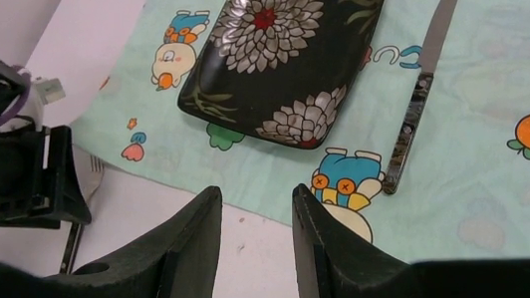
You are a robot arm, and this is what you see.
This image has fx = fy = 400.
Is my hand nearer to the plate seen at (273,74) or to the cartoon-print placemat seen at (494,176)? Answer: cartoon-print placemat
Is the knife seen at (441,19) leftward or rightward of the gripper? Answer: right
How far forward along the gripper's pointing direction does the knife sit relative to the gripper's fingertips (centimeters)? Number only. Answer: 24.3
